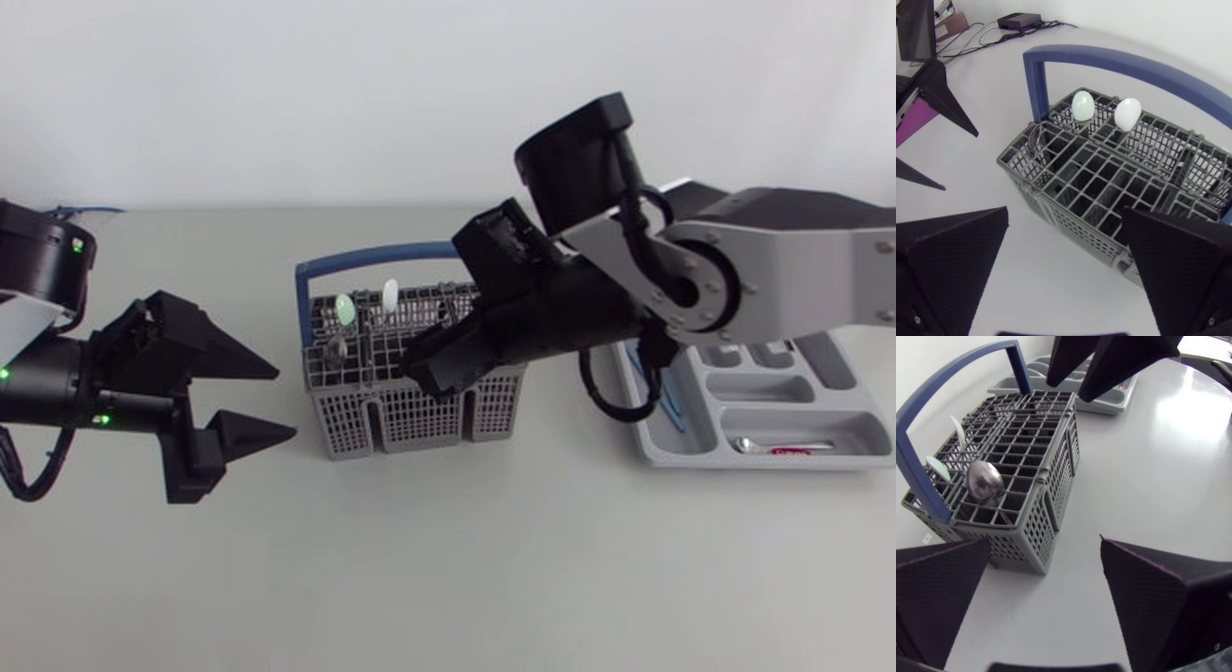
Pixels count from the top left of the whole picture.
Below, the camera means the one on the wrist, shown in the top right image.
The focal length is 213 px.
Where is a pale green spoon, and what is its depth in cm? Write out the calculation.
Pixel: (1083, 103)
Edge pixels: (1071, 107), (1095, 107)
Size in pixels = 1095 - 1071 = 24 px
Physical size ≈ 2.6 cm
Distance from the camera = focal length * physical size / size in pixels = 213 * 2.6 / 24 = 23.1 cm
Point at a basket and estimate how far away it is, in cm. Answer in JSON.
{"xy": [1095, 177], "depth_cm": 17.9}
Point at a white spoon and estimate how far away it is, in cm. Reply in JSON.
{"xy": [1127, 113], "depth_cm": 18.2}
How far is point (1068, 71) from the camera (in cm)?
52.8
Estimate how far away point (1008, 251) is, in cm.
26.4
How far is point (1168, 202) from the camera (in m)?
0.160
